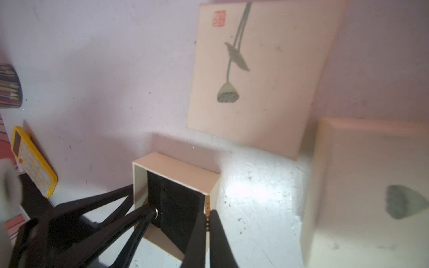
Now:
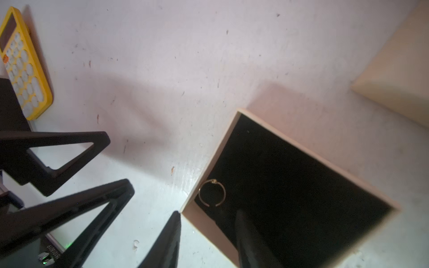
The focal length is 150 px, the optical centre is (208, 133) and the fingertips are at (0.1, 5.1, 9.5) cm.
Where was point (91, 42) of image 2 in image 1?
[67, 133]
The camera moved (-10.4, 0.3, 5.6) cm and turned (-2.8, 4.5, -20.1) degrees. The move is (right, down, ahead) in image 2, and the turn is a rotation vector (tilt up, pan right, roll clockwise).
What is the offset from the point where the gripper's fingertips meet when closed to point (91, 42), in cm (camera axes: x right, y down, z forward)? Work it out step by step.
Same point in image 1: (67, 133)
Lens distortion: small
Corrected for the turn = (67, 133) rotated by (2.8, -4.5, 20.1) degrees = (53, 70)
Parallax in x = 53 − 91 = -38 px
Pixels from centre = 53 − 208 = -155 px
Depth = (focal length × move right − pixels from centre × move ahead) / parallax = (150 × (-10.4) − (-155) × 5.6) / (-38) = (-1560 − (-868)) / (-38) = -692 / (-38) = 18.2 cm
Right of the camera ≈ -14.1 cm
Down from the camera ≈ -10.4 cm
Offset = (right, down, depth) − fingertips = (-14.1, -10.4, 18.2) − (0.1, 5.1, 9.5) = (-14.2, -15.5, 8.7) cm
If I closed now, would that point be between the fingertips? no
